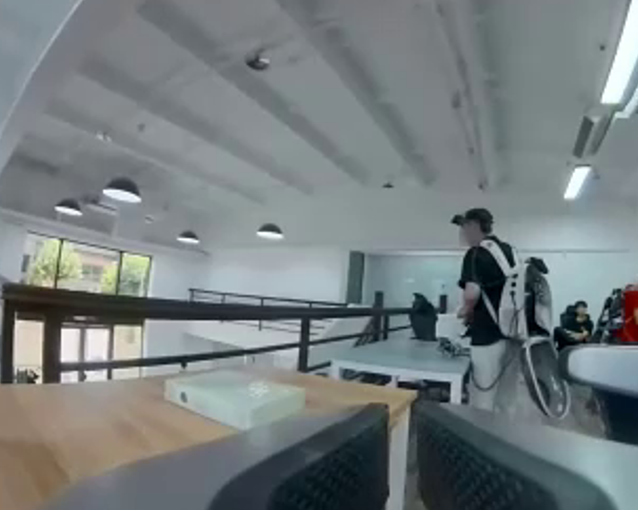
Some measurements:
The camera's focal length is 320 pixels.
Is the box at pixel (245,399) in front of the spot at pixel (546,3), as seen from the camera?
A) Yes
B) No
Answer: A
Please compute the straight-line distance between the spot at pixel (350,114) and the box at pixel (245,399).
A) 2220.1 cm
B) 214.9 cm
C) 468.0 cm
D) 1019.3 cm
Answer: C
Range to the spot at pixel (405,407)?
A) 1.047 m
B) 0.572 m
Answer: A
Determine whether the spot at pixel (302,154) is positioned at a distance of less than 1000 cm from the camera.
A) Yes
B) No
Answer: A
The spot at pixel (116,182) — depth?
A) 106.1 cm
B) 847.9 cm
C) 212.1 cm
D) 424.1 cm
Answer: D
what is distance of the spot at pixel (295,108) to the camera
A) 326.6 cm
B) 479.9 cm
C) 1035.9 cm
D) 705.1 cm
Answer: B
